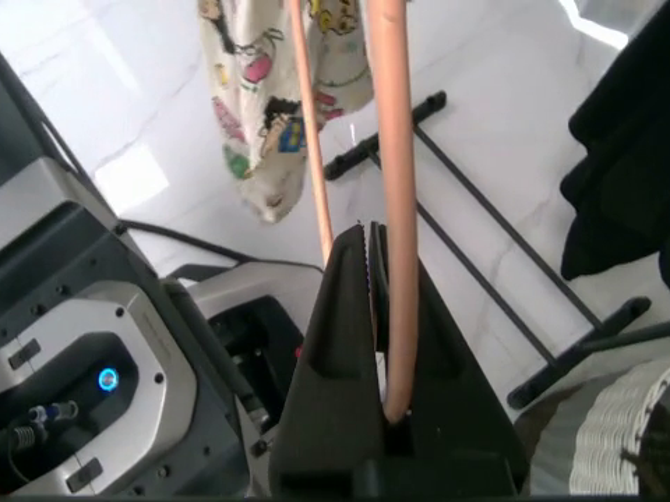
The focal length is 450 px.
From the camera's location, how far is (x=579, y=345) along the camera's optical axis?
99.9 cm

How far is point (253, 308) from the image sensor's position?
0.877m

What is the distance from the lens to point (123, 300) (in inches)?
13.78

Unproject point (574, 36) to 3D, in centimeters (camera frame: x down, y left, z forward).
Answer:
(-61.6, -68.8, 128.5)

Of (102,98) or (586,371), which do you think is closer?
(586,371)

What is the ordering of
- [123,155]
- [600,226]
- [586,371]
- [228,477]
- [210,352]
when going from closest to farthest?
[228,477] → [210,352] → [600,226] → [586,371] → [123,155]

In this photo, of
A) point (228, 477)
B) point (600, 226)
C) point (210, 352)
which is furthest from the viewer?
point (600, 226)

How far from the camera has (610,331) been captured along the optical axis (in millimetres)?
1020

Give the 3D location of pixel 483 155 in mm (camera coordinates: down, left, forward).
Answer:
(-255, -396, 1200)

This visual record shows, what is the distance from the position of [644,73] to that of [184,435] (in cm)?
69.6

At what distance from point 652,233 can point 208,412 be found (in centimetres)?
51.3

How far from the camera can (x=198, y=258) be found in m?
1.135

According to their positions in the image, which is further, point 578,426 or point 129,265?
point 578,426

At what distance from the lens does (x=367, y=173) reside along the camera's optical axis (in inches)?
47.30

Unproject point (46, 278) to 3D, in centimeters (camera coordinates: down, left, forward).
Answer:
(2.3, 24.0, 37.0)

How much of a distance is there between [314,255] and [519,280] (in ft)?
1.653

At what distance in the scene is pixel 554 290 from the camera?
3.551 ft

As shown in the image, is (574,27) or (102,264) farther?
(574,27)

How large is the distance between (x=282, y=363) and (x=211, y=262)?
39.4 centimetres

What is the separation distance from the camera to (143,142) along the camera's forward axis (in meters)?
1.256

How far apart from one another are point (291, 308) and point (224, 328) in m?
0.142

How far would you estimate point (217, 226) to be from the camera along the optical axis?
1.165 metres

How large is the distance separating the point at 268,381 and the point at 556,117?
1.012 metres
